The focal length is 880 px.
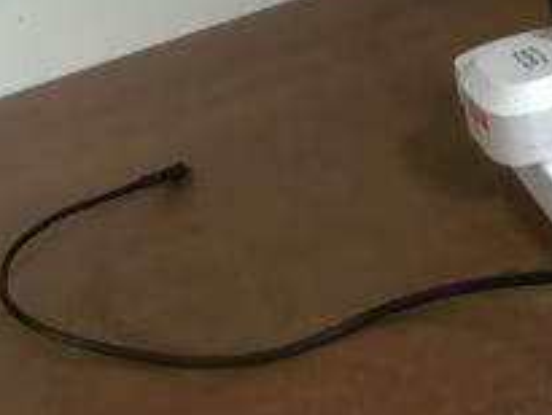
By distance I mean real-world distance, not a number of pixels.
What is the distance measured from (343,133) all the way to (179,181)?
0.289 ft

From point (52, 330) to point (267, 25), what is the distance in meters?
0.288

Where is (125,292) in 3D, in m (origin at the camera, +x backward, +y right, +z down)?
(-0.397, -0.069, 0.039)

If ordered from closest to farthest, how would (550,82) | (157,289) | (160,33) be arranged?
(550,82) < (157,289) < (160,33)

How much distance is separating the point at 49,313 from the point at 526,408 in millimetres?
204

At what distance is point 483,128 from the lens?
37.0 centimetres

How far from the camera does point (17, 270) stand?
431 mm

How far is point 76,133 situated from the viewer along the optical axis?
537mm

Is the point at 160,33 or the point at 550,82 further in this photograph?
the point at 160,33

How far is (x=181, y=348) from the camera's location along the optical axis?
0.359 m

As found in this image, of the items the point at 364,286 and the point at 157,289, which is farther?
the point at 157,289

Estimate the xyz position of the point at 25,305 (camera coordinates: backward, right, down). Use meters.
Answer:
(-0.406, -0.119, 0.047)

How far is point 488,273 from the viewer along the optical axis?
0.358 meters

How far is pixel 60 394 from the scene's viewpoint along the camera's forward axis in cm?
35.2

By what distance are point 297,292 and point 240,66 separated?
8.71 inches

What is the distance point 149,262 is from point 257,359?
0.091 meters

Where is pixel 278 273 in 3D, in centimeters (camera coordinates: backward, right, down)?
(-38.4, -0.1, 2.8)

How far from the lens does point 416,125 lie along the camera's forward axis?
453 mm

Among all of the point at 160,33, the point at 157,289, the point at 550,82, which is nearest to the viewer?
the point at 550,82

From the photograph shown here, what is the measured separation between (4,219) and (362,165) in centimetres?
19.6

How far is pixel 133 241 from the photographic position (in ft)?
1.409

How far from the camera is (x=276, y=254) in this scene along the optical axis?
1.295 feet
